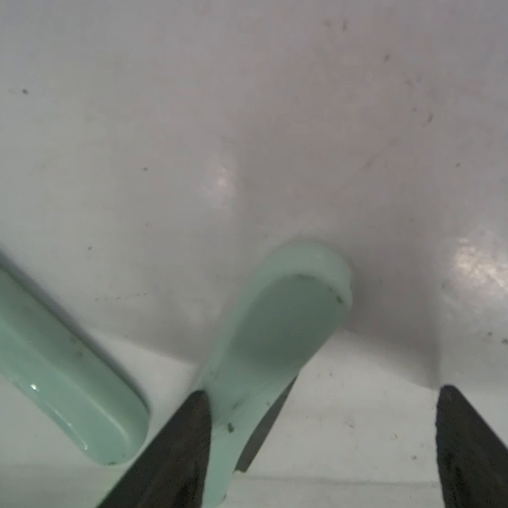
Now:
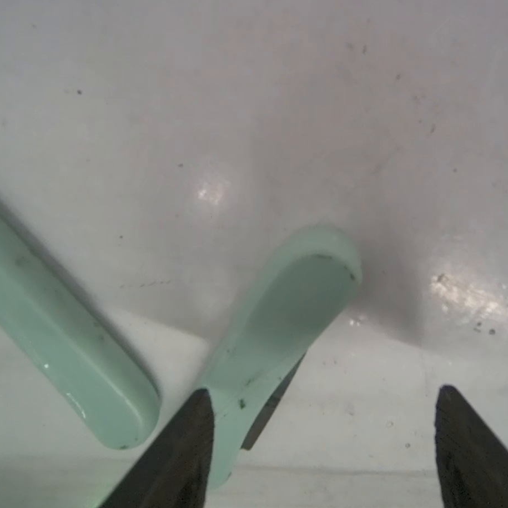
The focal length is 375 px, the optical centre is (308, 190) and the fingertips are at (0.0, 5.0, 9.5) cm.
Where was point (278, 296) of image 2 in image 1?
[261, 312]
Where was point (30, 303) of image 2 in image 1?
out of view
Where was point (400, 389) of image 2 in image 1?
[403, 401]
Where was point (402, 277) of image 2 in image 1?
[400, 285]
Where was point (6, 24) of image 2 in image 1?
out of view
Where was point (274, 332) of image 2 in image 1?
[259, 356]
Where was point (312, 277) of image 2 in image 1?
[295, 298]
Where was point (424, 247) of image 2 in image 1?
[425, 252]
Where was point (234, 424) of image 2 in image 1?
[225, 447]
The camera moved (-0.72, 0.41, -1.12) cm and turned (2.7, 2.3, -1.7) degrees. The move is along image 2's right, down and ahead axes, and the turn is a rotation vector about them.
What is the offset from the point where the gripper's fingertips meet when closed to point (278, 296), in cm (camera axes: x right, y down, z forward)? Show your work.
Match in image 1: (261, 312)
Lens distortion: small
With the camera's turn undone = (261, 312) rotated by (-2.7, -2.3, 1.7) degrees = (241, 331)
Parallax in x = 241 - 278 = -37 px
Pixels from centre = 241 - 308 = -67 px
Depth = (focal length * move right - pixels from centre * move ahead) / parallax = (375 * (-0.72) - (-67) * (-1.12)) / (-37) = (-270 - 75.04) / (-37) = -345.04 / (-37) = 9.3 cm
Right of the camera = (x - centre x) * depth / focal length = (278 - 308) * 9.3 / 375 = -0.7 cm
Down from the camera = (y - centre y) * depth / focal length = (296 - 190) * 9.3 / 375 = 2.6 cm
From the fingertips = (right, down, depth) - fingertips = (-0.7, 2.6, 9.3) - (0.0, 5.0, 9.5) = (-0.7, -2.4, -0.2) cm
Between the fingers? no
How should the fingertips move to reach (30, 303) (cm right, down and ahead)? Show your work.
Match in image 1: out of view, so can't triangulate
Depth by eye ~ 9.6 cm
Right of the camera ~ -7.2 cm
Down from the camera ~ 2.7 cm
From the fingertips = (right, down, depth) - fingertips = (-7.2, 2.7, 9.6) - (0.0, 5.0, 9.5) = (-7.2, -2.3, 0.1) cm
Between the fingers? no
